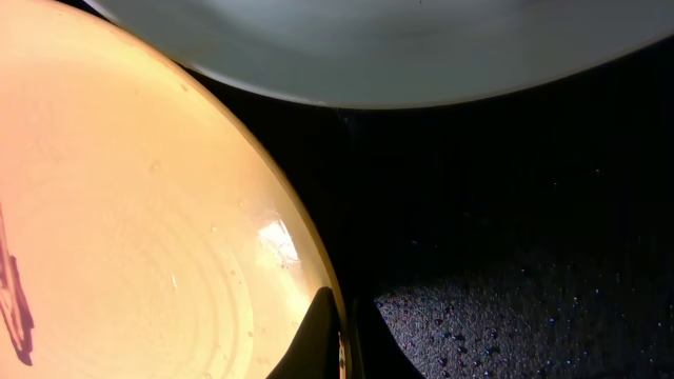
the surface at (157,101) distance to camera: 10 cm
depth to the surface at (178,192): 11 cm
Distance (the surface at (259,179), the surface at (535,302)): 9 cm
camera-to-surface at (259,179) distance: 10 cm
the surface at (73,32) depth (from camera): 10 cm
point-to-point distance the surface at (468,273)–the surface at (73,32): 14 cm
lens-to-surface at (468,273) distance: 10 cm
